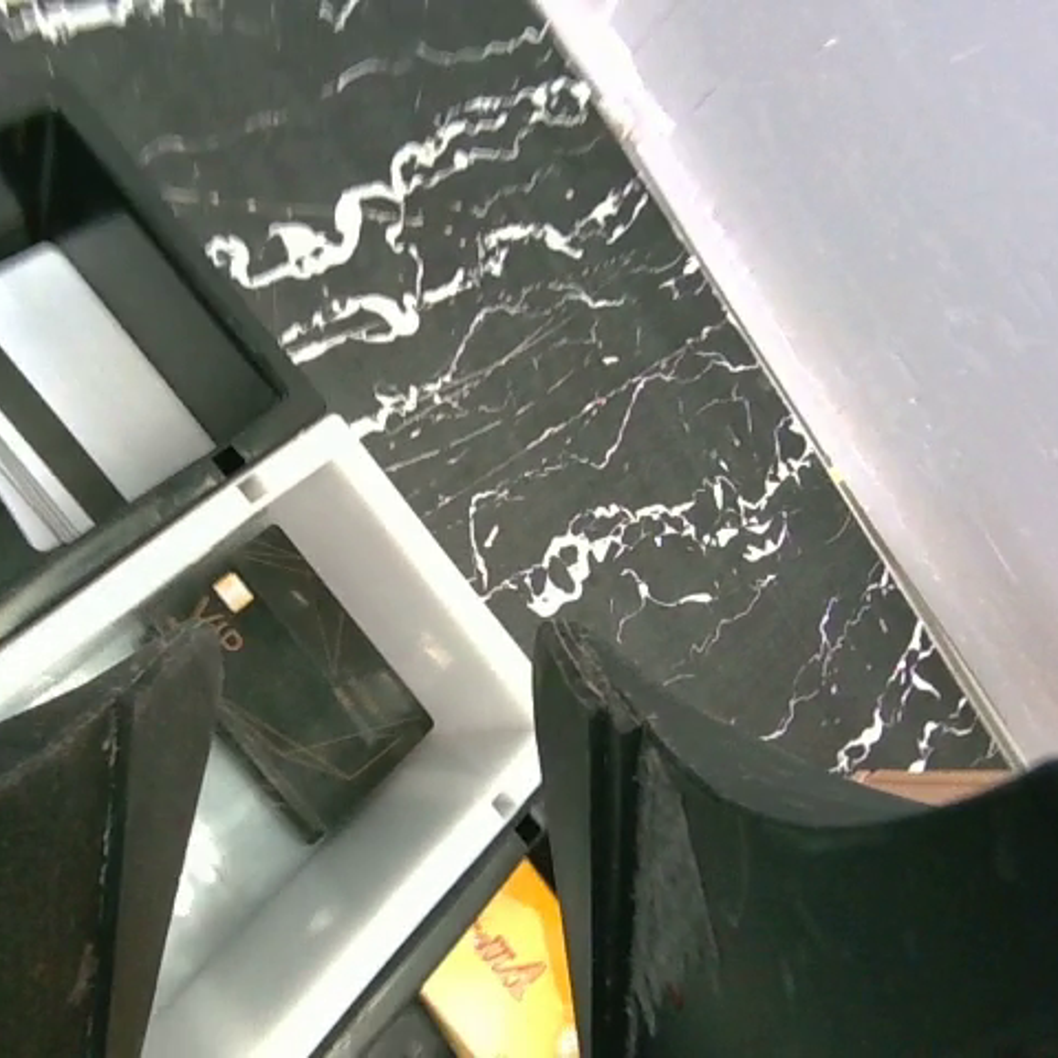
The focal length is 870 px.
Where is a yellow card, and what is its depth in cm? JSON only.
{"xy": [488, 1003], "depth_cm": 28.6}
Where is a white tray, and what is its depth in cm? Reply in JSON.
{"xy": [444, 607], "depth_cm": 25.3}
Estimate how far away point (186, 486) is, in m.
0.23
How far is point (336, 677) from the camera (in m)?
0.29
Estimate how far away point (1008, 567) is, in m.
0.44
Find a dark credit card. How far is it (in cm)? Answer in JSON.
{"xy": [294, 702], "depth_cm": 28.7}
